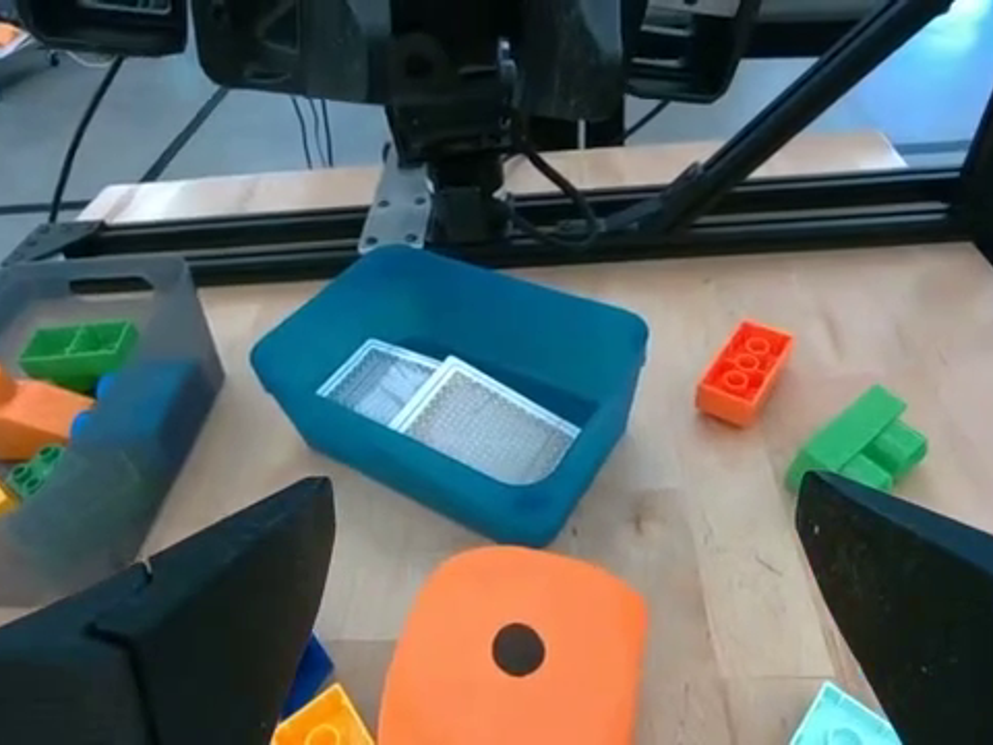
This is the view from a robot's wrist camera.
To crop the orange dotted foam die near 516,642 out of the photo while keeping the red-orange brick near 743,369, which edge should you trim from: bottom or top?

bottom

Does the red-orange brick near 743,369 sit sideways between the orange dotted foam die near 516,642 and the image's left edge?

no

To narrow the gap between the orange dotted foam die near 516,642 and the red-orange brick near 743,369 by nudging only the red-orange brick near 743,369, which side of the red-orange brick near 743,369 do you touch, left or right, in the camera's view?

right

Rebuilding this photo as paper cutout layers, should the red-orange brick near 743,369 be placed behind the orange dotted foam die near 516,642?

yes

